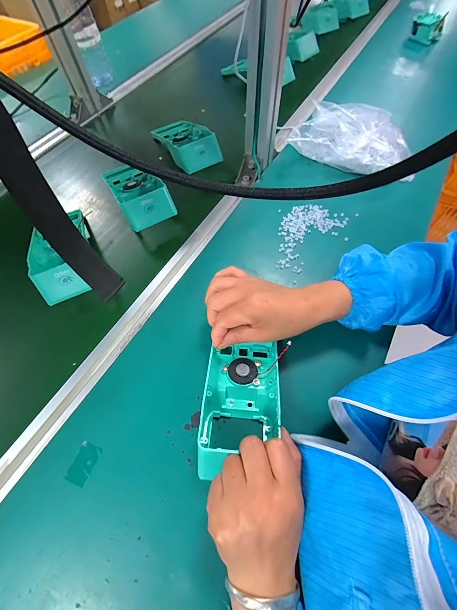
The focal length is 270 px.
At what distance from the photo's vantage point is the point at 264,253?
423 mm

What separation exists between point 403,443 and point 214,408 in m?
0.19

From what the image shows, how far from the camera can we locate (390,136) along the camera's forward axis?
489mm

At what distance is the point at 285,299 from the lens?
0.30 m

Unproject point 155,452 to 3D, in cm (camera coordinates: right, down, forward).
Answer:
(-8.2, 16.5, 29.8)

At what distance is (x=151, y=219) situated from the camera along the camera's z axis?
43.3 cm

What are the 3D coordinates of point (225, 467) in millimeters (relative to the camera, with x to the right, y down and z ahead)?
(-3, 141, 232)

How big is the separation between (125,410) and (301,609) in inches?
9.36

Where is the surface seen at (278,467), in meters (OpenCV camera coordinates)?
(0.041, 0.134, 0.220)

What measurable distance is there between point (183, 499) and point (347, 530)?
0.16 m

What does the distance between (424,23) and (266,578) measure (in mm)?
1240

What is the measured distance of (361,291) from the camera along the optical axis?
305 millimetres

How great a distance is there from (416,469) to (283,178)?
453 millimetres

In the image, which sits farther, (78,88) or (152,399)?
(78,88)

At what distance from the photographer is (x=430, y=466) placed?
217 millimetres

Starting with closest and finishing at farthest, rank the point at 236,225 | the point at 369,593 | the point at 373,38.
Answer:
the point at 369,593 < the point at 236,225 < the point at 373,38

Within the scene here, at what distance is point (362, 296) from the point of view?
0.999ft

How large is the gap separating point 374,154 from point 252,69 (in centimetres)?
25.6

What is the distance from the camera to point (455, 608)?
0.473 feet

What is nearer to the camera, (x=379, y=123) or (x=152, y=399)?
(x=152, y=399)

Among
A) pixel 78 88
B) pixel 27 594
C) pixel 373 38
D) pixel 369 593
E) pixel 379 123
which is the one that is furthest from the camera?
pixel 373 38

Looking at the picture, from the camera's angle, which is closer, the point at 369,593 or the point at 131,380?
the point at 369,593

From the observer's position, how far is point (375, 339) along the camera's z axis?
13.86 inches
